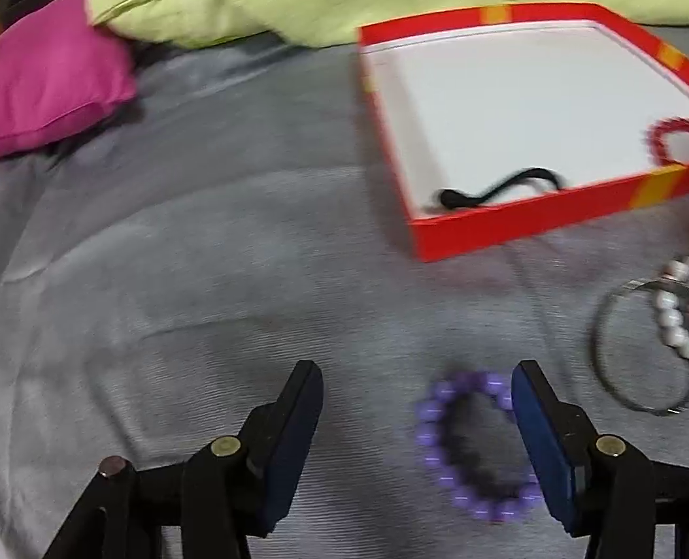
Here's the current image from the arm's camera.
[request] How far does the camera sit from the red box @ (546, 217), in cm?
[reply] about 17.5 cm
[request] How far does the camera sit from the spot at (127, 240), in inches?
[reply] about 10.7 in
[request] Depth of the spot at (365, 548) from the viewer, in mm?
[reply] about 129 mm
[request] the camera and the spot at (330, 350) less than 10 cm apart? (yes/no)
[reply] no
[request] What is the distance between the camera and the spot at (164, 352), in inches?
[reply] about 8.0 in
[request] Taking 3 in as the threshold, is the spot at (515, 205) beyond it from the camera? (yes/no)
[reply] yes
